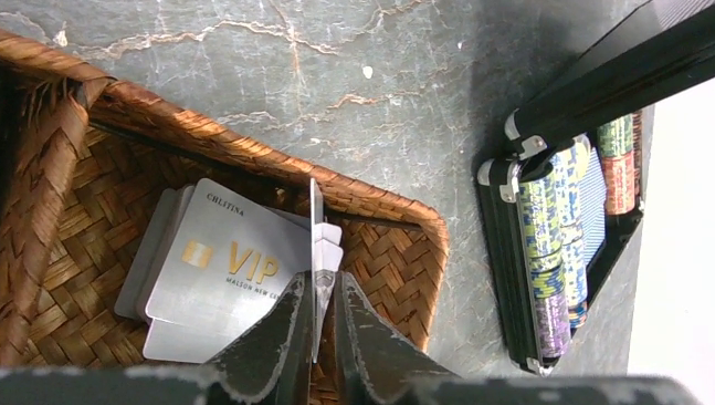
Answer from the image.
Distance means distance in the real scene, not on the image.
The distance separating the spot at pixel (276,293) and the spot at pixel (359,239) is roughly 5.1cm.
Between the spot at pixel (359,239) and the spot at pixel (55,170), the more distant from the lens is the spot at pixel (359,239).
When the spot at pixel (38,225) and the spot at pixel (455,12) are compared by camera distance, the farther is the spot at pixel (455,12).
